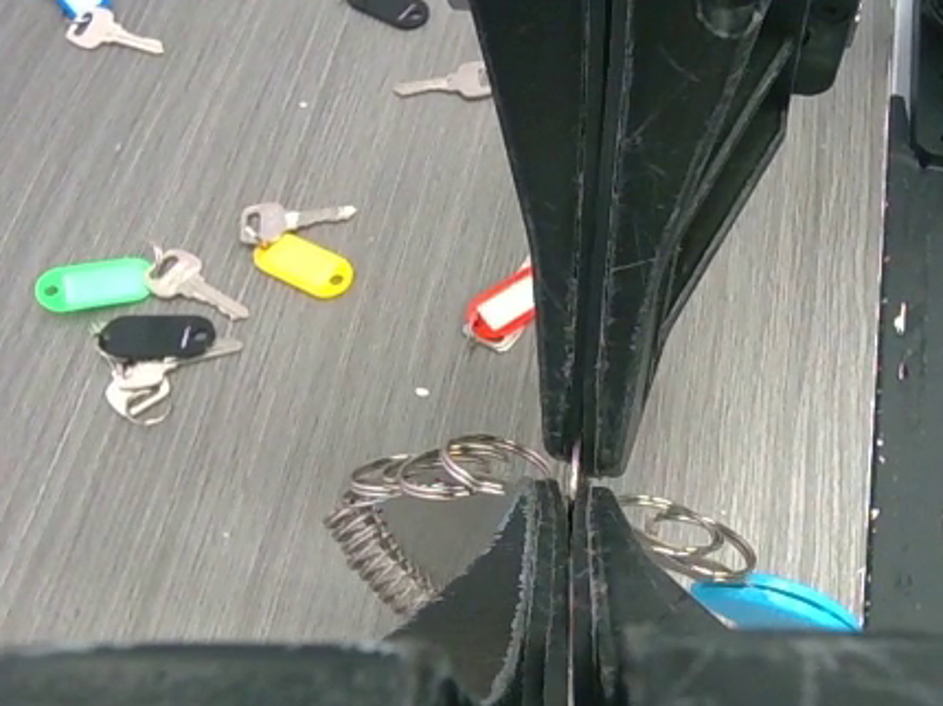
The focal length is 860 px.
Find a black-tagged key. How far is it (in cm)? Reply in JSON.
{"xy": [141, 336], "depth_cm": 36.7}
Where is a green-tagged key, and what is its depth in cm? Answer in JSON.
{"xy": [112, 281], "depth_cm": 37.4}
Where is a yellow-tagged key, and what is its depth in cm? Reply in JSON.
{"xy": [292, 259], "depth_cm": 38.4}
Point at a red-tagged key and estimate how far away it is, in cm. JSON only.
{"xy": [498, 314], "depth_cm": 37.4}
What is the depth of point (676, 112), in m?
0.112
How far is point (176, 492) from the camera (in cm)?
34.4
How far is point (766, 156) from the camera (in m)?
0.166
